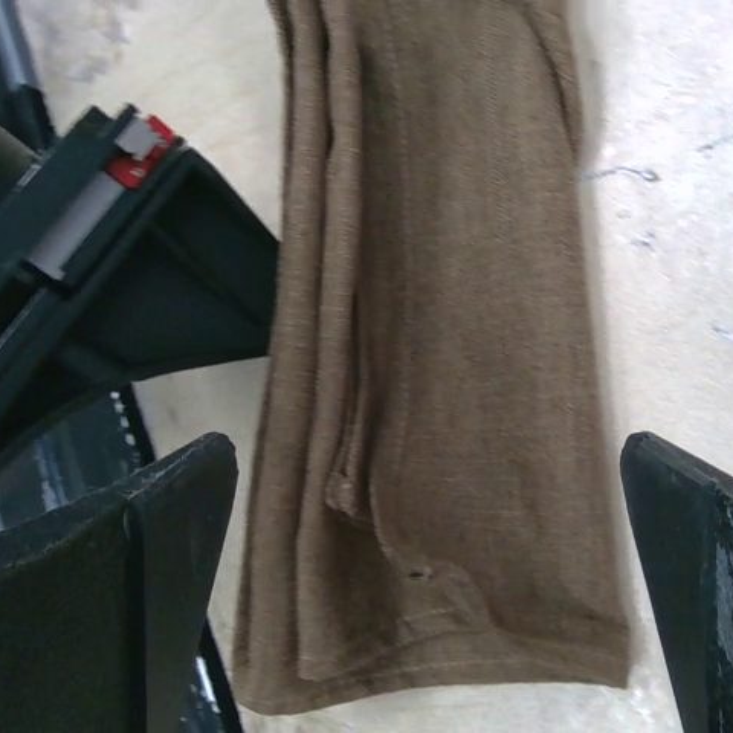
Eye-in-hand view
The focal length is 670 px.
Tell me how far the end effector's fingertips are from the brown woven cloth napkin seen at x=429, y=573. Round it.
Close to 9 centimeters.
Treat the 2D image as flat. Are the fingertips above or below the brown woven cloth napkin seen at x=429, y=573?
The fingertips appear above the brown woven cloth napkin seen at x=429, y=573 in the 2D image.
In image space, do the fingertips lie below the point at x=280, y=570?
No.
